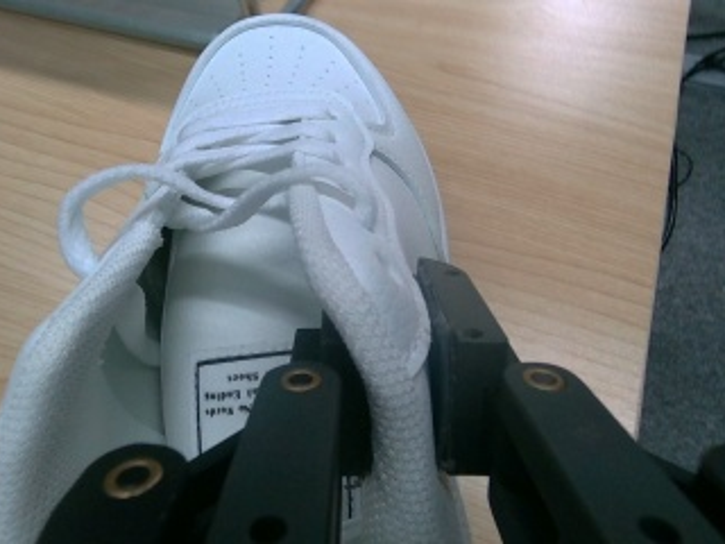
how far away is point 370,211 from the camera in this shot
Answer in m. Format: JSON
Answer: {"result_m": 0.096}
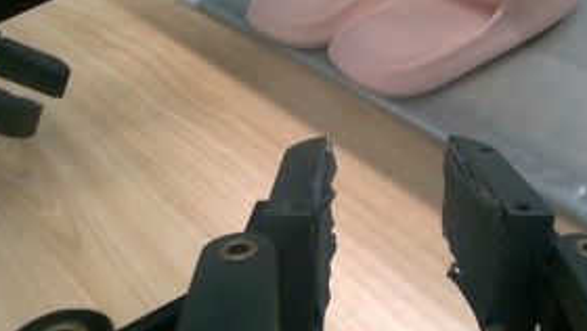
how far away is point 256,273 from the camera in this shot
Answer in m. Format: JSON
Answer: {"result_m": 0.067}
